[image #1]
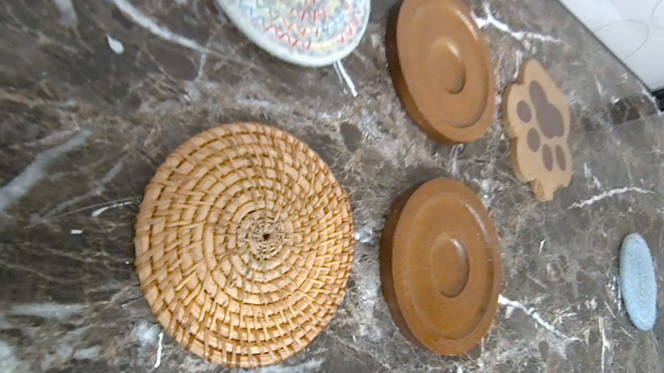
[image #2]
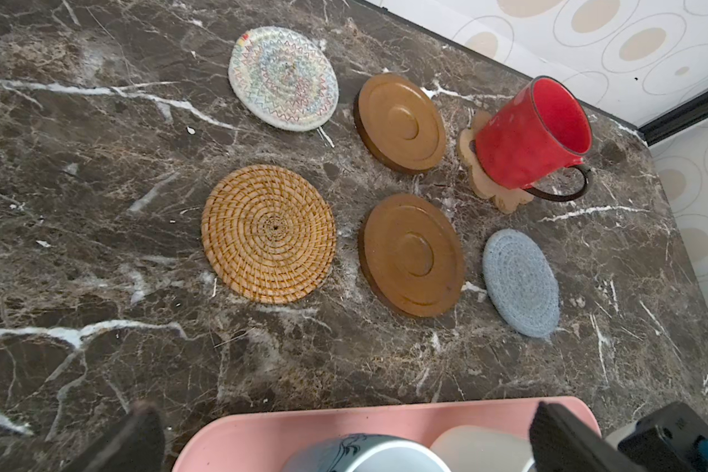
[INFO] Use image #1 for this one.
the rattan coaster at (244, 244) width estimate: 10.4 centimeters
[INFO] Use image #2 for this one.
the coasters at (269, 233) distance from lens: 29.1 centimeters
